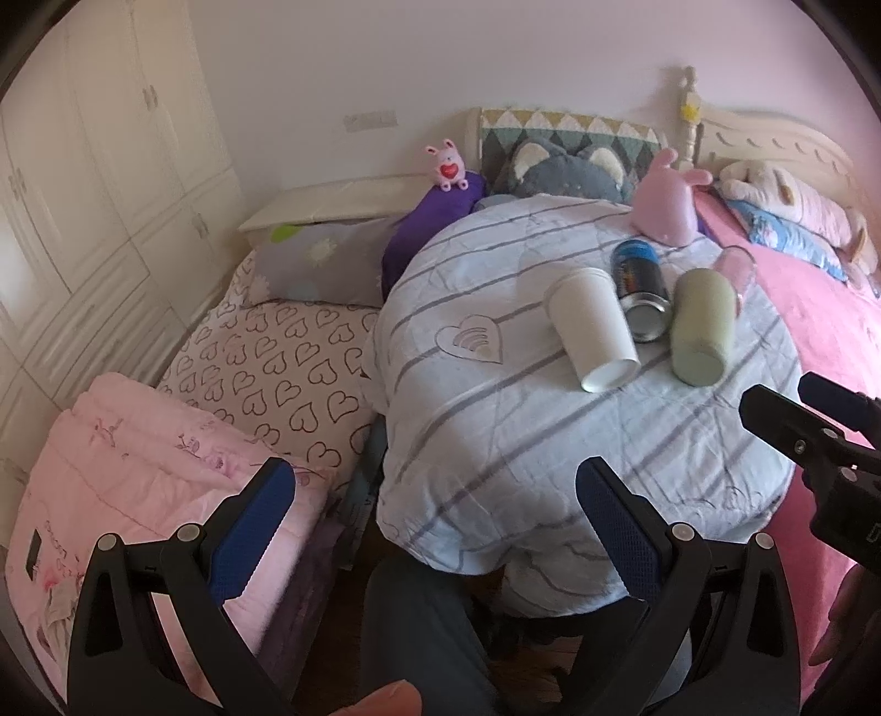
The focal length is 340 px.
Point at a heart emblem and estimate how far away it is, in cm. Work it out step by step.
Location: (475, 339)
Opposite edges: (436, 334), (501, 340)
Size in pixels = √((501 - 436)² + (340 - 334)²) = 65 px
Actual size ≈ 6.3 cm
Depth = focal length · actual size / size in pixels = 340 · 6.3 / 65 = 33.0 cm
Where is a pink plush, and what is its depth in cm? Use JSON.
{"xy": [665, 215], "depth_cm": 38.4}
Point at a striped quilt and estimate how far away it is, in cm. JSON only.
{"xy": [490, 421], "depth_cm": 26.7}
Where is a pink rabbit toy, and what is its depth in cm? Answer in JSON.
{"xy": [447, 172], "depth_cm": 91.8}
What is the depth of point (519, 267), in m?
0.40
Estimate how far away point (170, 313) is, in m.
1.35
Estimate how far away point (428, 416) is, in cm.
29.1
